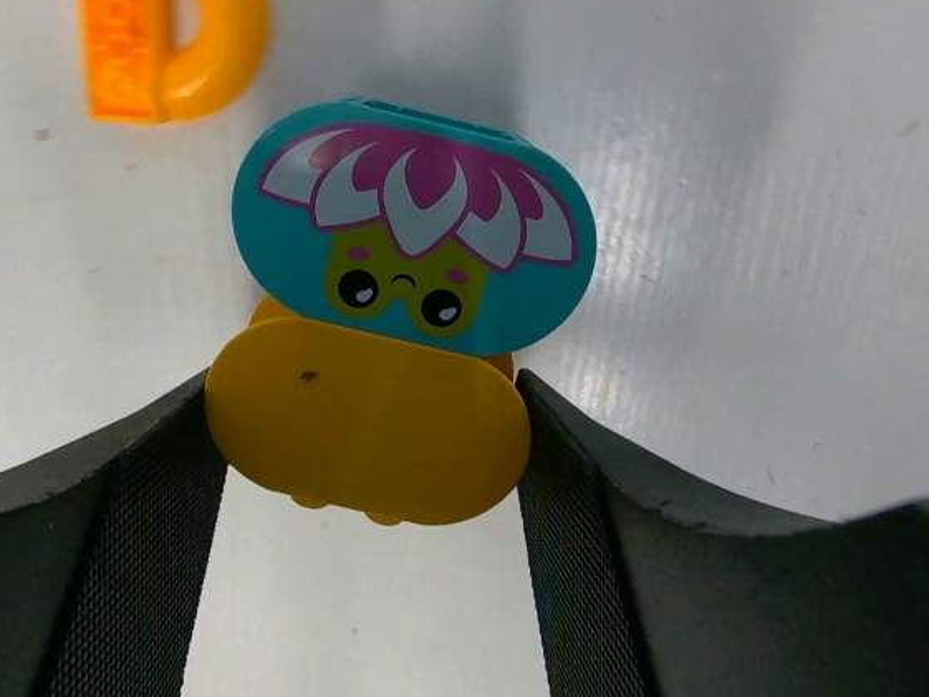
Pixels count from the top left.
length the yellow oval lego at (383, 427) please
(in m)
Answer:
0.062
What's the camera's distance to the yellow oval lego at (383, 427)? (in m)
Answer:
0.123
